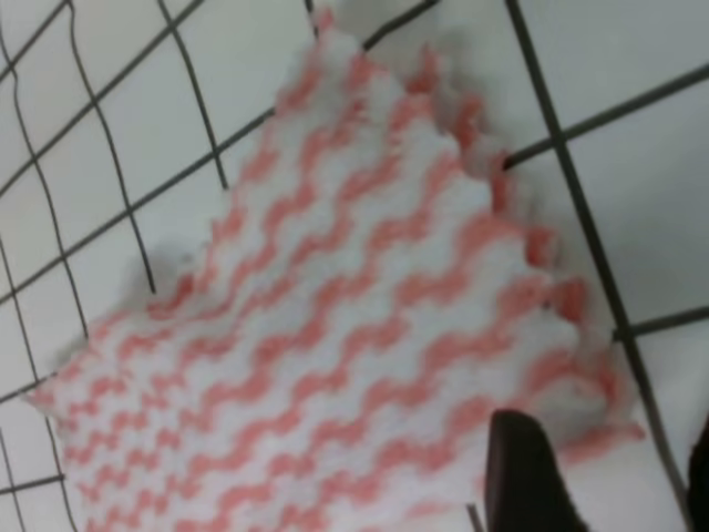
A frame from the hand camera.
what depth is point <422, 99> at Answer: ~14.6 cm.
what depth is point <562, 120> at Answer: ~13.8 cm.
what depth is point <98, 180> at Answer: ~23.6 cm.
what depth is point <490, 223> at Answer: ~14.1 cm.
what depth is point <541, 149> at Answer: ~14.1 cm.
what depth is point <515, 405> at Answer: ~13.8 cm.
